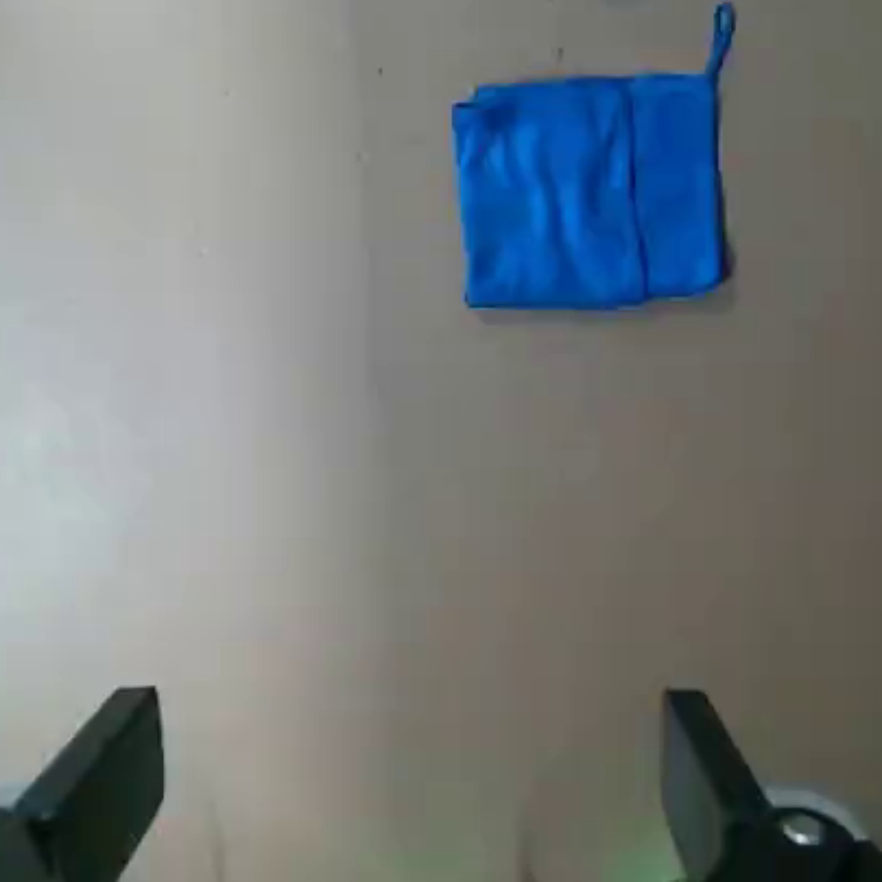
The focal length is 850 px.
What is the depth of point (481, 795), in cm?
63.7
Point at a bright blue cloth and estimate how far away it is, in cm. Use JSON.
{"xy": [588, 188], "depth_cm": 55.4}
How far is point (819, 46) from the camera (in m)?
0.543
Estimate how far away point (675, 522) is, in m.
0.599
